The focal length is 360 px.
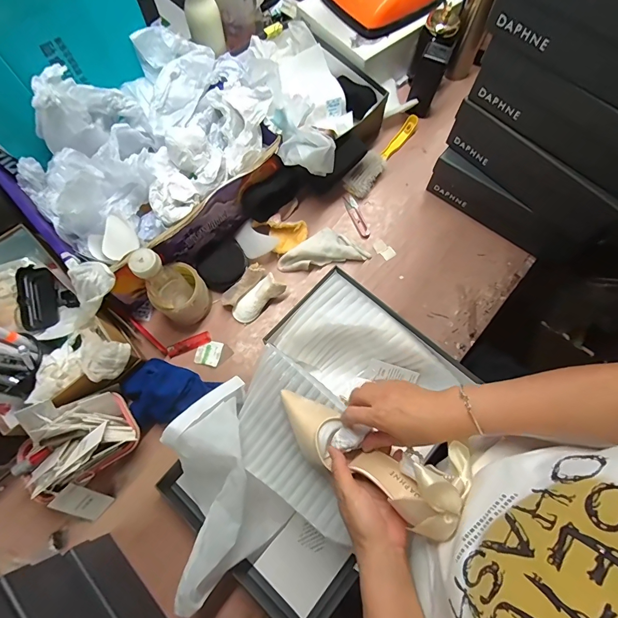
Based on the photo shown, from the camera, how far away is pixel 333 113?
77.3 cm

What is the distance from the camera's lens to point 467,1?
0.731m

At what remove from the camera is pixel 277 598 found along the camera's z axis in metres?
0.520

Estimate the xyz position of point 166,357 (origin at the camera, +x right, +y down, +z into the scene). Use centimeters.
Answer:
(-25.3, 8.7, 63.7)

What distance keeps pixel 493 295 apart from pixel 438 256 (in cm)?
12.4

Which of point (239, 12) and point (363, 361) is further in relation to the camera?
point (239, 12)

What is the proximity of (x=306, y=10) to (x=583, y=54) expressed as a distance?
595 mm

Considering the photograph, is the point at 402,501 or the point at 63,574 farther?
the point at 63,574

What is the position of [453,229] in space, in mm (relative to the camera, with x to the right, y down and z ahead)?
(291, -160, 723)

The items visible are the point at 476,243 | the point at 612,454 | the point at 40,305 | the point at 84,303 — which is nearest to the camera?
the point at 612,454

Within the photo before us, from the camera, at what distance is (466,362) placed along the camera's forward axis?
63.1 cm

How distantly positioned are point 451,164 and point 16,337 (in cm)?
77.5

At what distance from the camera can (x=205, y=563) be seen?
0.451 meters

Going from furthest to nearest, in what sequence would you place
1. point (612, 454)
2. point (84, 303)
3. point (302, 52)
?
1. point (302, 52)
2. point (84, 303)
3. point (612, 454)

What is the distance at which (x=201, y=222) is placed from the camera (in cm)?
61.1

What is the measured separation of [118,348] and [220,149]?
379mm

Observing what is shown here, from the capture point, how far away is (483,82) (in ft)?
1.773

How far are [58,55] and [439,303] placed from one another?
2.408ft

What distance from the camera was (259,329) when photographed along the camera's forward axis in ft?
2.146

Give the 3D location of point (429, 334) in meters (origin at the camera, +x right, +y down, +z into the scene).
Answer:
(0.220, 0.047, 0.653)

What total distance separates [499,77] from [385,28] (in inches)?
13.73

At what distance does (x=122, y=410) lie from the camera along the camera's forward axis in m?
0.559

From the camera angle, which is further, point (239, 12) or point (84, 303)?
point (239, 12)
